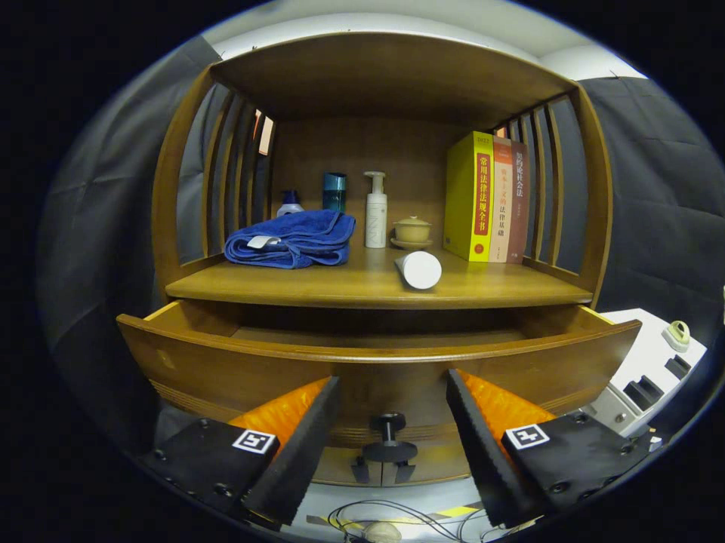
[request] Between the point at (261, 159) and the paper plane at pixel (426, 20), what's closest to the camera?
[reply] No paper plane in this image.
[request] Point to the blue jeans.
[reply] Not found.
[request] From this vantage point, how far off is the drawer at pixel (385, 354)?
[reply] 14.0 cm.
